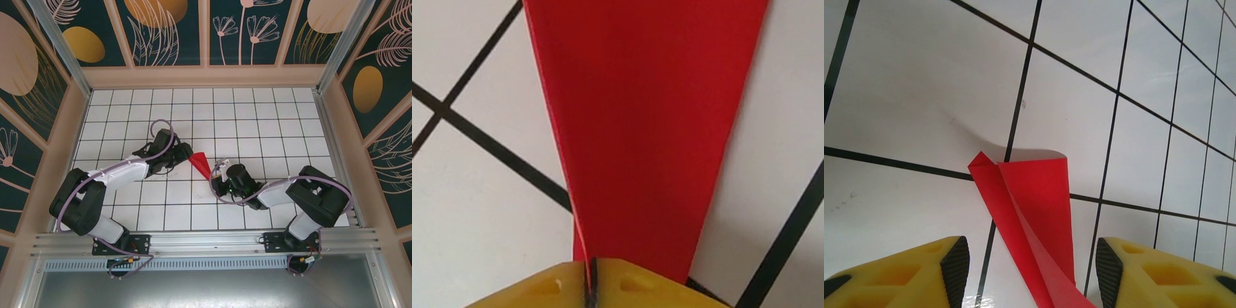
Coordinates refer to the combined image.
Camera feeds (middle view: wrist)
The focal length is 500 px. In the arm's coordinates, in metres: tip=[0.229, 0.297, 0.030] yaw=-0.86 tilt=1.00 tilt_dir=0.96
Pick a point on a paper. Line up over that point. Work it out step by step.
Paper: at (652, 24)
Where the gripper would land: (627, 302)
Gap right in the picture ≈ 0.013 m
Gap up in the picture ≈ 0.066 m
Picture right, in the arm's axes = (cos(yaw), sin(yaw)) = (cos(-0.86), sin(-0.86)) = (0.652, -0.758)
Picture up, in the arm's axes = (-sin(yaw), cos(yaw)) = (0.758, 0.652)
Move = gap right × picture right + gap up × picture up = 0.013 × (0.652, -0.758) + 0.066 × (0.758, 0.652) = (0.059, 0.033) m
Goal = tip + move = (0.229, 0.297) + (0.059, 0.033) = (0.288, 0.330) m
Distance to move = √(0.059² + 0.033²) = 0.068 m
Lined up before moving (within 0.02 m)? 0.068 ≥ 0.02, so no
